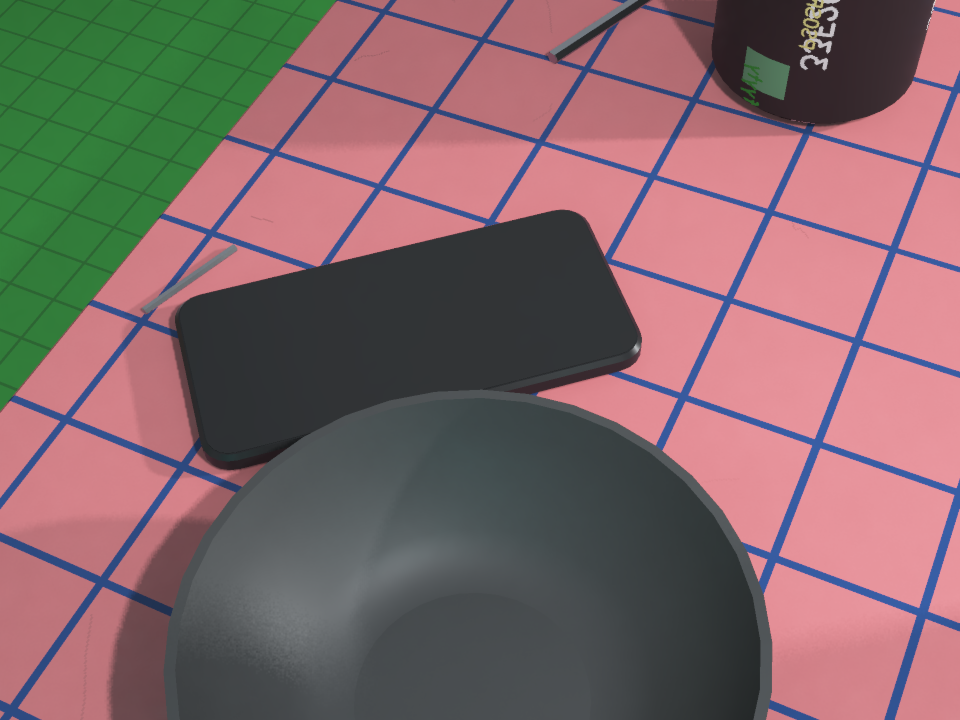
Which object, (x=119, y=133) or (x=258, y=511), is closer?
(x=258, y=511)

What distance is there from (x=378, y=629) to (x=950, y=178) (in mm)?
274

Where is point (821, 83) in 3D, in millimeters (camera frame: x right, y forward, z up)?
(125, 520, 102)

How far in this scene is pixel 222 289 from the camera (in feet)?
1.607

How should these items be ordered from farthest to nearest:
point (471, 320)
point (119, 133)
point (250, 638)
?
point (119, 133)
point (471, 320)
point (250, 638)

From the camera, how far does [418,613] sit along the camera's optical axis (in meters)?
0.416

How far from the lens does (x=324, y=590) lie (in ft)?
1.353

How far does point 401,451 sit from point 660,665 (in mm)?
97

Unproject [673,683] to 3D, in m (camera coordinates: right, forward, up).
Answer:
(0.053, 0.388, -0.089)

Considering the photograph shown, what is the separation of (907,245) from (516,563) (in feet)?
0.630

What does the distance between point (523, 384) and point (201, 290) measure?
123mm

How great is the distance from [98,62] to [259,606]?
1.561 meters

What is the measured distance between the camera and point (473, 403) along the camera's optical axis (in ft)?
1.359

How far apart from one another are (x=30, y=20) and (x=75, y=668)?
1640 millimetres

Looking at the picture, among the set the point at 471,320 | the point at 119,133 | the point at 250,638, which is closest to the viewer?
the point at 250,638

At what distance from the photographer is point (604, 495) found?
0.413 meters

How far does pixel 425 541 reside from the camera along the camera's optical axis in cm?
42.4

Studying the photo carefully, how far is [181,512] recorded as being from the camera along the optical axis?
0.445 metres

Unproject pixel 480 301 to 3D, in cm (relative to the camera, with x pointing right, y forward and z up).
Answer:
(0.0, 48.3, 2.0)

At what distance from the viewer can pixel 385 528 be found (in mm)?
421

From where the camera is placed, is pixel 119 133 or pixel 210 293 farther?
pixel 119 133

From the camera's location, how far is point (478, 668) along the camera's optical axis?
40.5 centimetres

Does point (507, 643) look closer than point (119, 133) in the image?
Yes
